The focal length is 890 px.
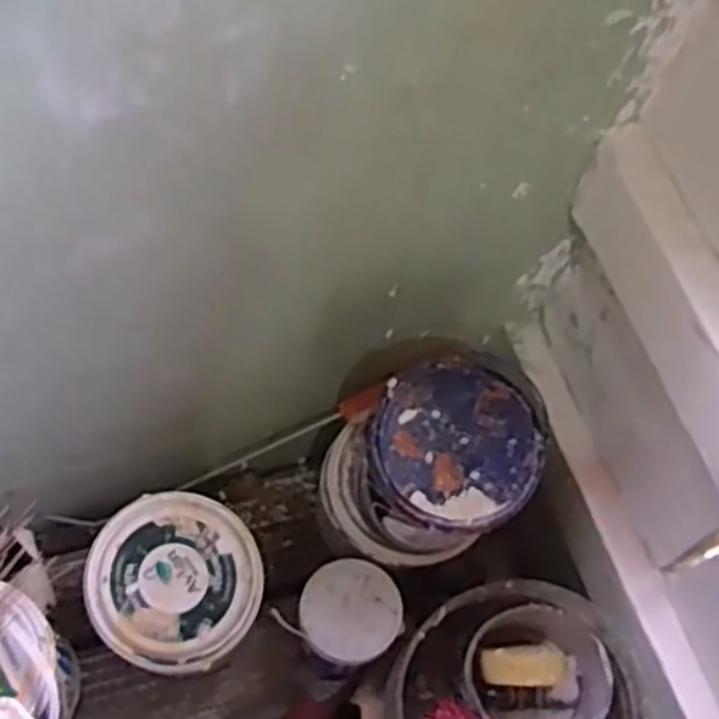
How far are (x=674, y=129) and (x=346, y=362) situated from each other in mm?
390

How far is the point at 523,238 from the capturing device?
2.786ft

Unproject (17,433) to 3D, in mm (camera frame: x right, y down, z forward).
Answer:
(-329, 70, 832)

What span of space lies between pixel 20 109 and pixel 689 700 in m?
0.73

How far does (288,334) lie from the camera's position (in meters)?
0.87

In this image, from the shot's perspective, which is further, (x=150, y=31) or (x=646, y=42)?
(x=646, y=42)

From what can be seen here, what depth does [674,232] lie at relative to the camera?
717mm

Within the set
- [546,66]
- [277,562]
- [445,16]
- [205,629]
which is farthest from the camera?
[277,562]

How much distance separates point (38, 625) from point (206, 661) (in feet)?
0.55

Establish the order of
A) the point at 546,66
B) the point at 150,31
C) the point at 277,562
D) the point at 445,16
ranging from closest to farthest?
the point at 150,31 < the point at 445,16 < the point at 546,66 < the point at 277,562

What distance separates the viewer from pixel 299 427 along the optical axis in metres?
1.05

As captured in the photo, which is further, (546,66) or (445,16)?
(546,66)

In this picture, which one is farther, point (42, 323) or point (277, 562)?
point (277, 562)

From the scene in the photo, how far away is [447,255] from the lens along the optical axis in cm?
83.4

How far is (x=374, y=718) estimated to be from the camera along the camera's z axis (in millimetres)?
968

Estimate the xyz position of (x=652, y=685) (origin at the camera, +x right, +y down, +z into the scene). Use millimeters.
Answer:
(275, 308, 842)

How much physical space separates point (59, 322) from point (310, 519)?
0.49m

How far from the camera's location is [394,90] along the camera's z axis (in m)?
0.64

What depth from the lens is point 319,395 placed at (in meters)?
1.01

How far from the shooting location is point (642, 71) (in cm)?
70.8

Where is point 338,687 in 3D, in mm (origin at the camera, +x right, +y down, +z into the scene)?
(-24, 374, 988)

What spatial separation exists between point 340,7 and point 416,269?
0.32 m

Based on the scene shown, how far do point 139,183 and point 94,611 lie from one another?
1.460 feet
